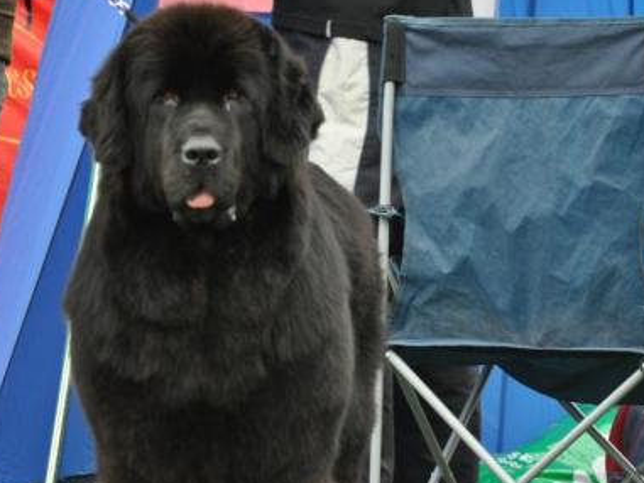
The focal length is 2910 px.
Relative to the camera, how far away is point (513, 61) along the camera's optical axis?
7.24 m

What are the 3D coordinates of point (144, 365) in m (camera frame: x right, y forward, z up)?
(-0.30, 4.97, -0.21)

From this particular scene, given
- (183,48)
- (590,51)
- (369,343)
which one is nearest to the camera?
(183,48)

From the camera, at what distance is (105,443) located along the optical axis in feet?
16.7

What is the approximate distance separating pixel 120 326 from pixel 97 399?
0.49 ft

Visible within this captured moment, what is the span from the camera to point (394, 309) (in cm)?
723

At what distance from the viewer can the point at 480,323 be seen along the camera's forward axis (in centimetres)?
714

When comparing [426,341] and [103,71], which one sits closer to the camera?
[103,71]

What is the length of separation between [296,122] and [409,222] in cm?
216

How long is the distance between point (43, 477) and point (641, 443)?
1677 millimetres

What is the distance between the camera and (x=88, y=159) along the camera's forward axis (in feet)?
26.1

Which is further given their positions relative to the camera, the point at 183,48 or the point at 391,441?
the point at 391,441

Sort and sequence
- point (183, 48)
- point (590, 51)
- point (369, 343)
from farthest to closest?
point (590, 51), point (369, 343), point (183, 48)

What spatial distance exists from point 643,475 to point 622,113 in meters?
1.23

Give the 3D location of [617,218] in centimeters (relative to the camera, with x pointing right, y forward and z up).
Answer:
(72, 705, 6)

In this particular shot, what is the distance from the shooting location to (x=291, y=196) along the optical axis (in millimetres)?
5140

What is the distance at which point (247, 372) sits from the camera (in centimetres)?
499

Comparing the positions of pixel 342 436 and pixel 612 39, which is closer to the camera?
pixel 342 436

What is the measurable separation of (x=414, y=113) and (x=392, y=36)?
308mm

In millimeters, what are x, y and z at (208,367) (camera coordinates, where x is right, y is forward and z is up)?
(-194, 4991, -216)

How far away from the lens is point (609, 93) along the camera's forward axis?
279 inches

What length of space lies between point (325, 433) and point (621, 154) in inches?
82.0

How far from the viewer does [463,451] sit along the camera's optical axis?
8.06 metres
